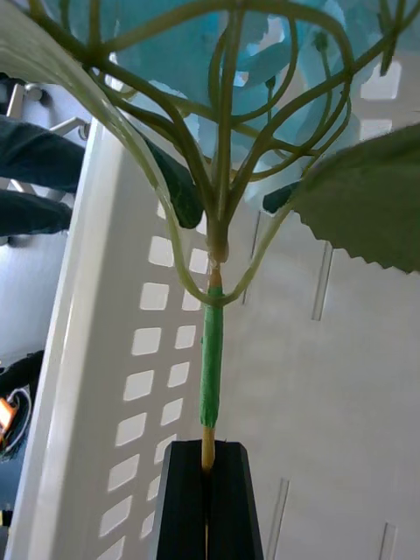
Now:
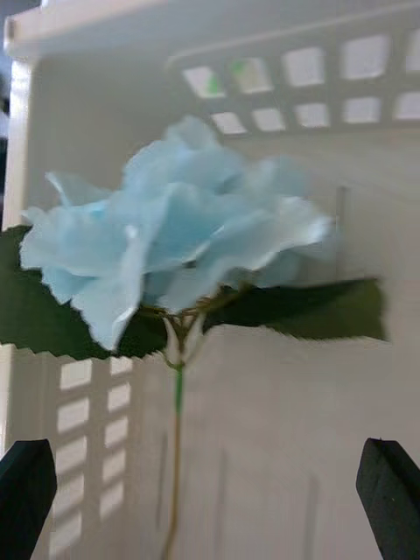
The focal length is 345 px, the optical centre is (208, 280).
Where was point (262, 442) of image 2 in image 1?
[329, 480]
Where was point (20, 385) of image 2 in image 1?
[87, 394]
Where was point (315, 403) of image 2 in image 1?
[397, 445]
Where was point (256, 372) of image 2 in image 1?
[330, 402]
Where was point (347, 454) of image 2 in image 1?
out of view
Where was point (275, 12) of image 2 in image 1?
out of view
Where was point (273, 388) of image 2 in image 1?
[348, 421]
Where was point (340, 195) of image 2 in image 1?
out of view
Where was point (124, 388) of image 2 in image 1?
[179, 404]
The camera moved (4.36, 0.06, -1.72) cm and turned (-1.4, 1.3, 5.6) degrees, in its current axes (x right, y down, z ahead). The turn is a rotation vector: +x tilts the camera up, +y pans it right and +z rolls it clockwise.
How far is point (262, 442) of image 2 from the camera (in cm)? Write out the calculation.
Match in image 1: (329, 480)
Lens distortion: small
With the camera's turn undone = (329, 480) rotated by (1.4, -1.3, -5.6) degrees = (337, 455)
Parallax in x = 337 - 262 = 75 px
Pixels from centre = 337 - 208 = 129 px
Depth = (focal length * move right - pixels from centre * move ahead) / parallax = (345 * 4.36 - 129 * (-1.72)) / 75 = (1504.2 - (-221.88)) / 75 = 1726.08 / 75 = 23.0 cm
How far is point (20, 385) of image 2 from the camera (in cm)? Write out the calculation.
Match in image 1: (87, 394)
Lens distortion: small
With the camera's turn undone = (87, 394) rotated by (1.4, -1.3, -5.6) degrees = (91, 397)
Parallax in x = 91 - 20 = 71 px
Pixels from centre = 91 - 208 = -117 px
Depth = (focal length * move right - pixels from centre * move ahead) / parallax = (345 * 4.36 - (-117) * (-1.72)) / 71 = (1504.2 - 201.24) / 71 = 1302.96 / 71 = 18.4 cm
